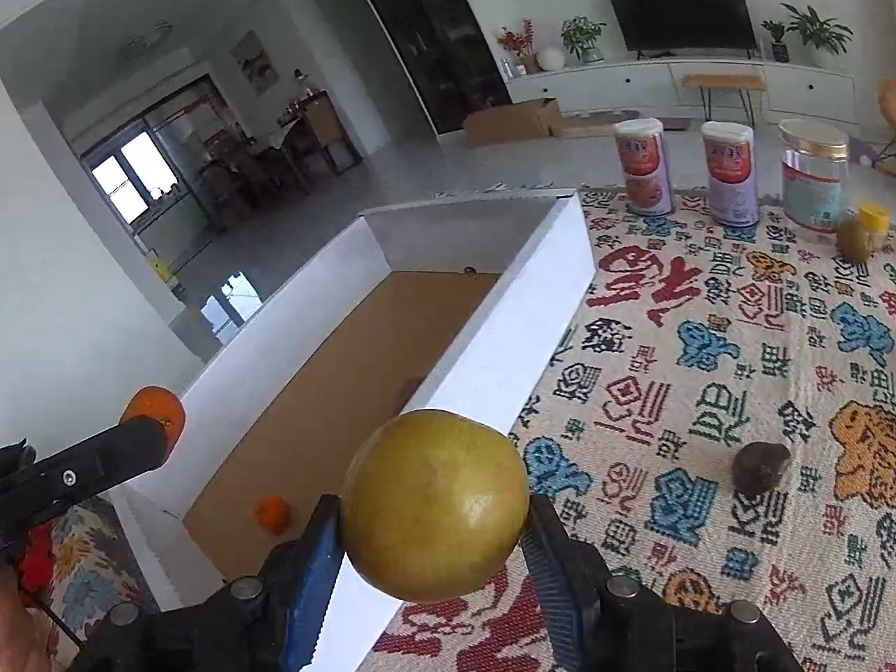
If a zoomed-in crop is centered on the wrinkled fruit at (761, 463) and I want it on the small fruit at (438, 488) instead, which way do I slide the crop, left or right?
Left.

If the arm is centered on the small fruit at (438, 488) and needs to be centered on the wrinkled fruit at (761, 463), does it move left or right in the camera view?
Right.

